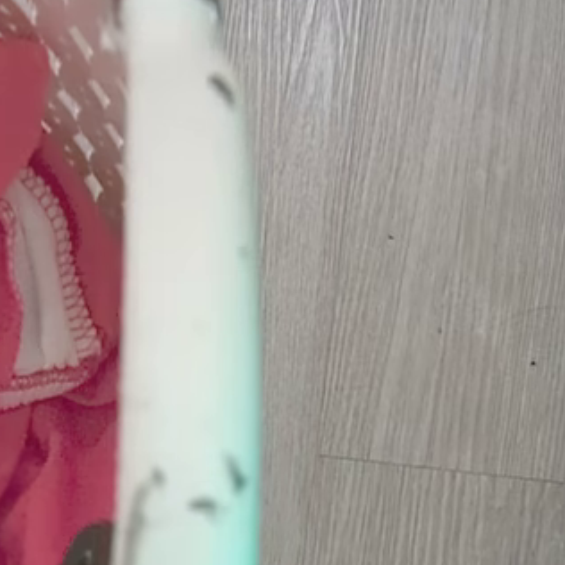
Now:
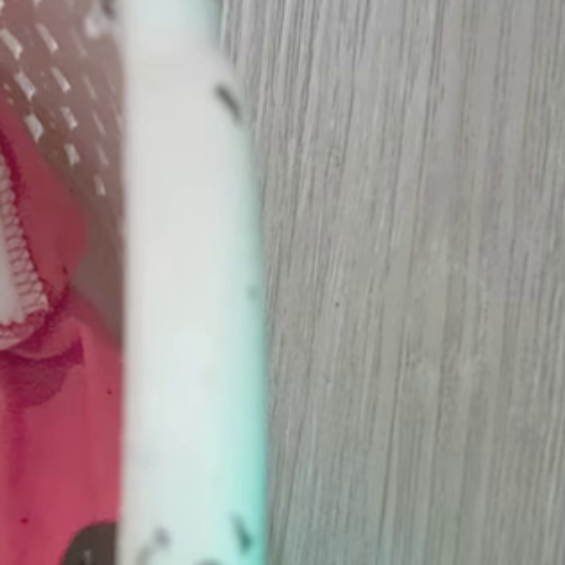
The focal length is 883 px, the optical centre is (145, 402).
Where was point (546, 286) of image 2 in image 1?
[537, 127]
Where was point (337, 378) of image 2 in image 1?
[433, 171]
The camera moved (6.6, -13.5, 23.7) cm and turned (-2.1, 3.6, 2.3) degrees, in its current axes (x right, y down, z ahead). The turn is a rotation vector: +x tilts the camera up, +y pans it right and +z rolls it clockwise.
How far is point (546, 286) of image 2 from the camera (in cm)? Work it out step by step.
In image 1: (537, 127)
Lens distortion: small
Without the rotation = (537, 127) rotated by (2.1, -3.6, -2.3) degrees = (465, 84)
Shift in y = 84 - 286 = -202 px
Pixels from centre = 84 - 402 = -318 px
Depth = (focal length × move down - pixels from centre × move ahead) / shift = (883 × (-13.5) - (-318) × 23.7) / (-202) = (-11920.5 - (-7536.6)) / (-202) = -4383.9 / (-202) = 21.7 cm
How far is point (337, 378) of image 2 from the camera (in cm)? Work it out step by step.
In image 1: (433, 171)
Lens distortion: small
Without the rotation = (433, 171) rotated by (2.1, -3.6, -2.3) degrees = (365, 130)
Shift in y = 130 - 378 = -248 px
Pixels from centre = 130 - 402 = -272 px
Depth = (focal length × move down - pixels from centre × move ahead) / shift = (883 × (-13.5) - (-272) × 23.7) / (-248) = (-11920.5 - (-6446.4)) / (-248) = -5474.1 / (-248) = 22.1 cm
